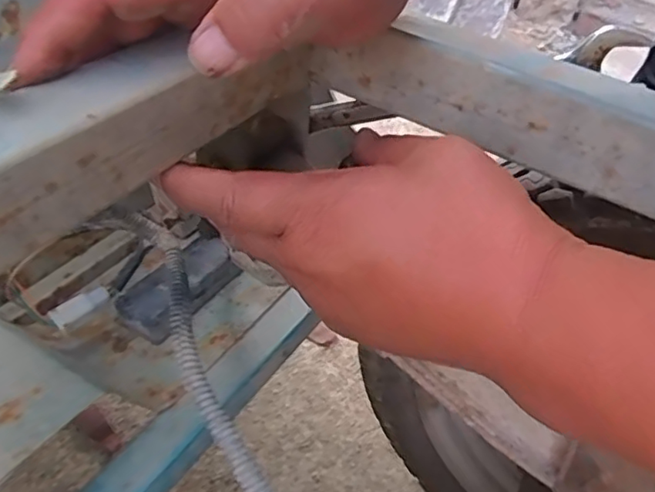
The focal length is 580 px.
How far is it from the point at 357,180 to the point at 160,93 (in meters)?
0.08

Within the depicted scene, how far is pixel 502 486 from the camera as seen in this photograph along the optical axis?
0.48 m

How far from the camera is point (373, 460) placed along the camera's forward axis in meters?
0.61

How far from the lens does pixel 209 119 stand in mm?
238

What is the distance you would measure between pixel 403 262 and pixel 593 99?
10.9 centimetres

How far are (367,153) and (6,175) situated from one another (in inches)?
5.62

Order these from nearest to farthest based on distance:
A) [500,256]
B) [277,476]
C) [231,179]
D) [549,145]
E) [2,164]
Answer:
1. [2,164]
2. [500,256]
3. [231,179]
4. [549,145]
5. [277,476]

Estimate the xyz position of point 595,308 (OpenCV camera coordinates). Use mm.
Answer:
(79, 18, 171)

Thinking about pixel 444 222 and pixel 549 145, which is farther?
pixel 549 145

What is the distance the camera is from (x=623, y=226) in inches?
11.63

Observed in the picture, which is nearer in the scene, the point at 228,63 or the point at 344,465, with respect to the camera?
the point at 228,63

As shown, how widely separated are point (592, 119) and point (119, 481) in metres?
0.28

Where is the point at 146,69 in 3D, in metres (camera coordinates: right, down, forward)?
(-0.065, -0.063, 0.209)

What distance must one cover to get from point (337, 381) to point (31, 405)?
17.23 inches

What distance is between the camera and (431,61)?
25.6 cm

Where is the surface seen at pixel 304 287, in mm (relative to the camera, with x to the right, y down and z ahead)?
(-9, 16, 219)

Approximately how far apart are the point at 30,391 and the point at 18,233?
137 mm

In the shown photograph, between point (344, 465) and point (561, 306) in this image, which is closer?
point (561, 306)

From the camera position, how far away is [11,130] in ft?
0.57

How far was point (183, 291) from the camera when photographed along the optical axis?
0.30 meters

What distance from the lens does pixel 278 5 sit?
0.577 ft

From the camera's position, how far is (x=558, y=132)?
241 mm

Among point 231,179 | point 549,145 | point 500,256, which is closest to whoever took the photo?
point 500,256
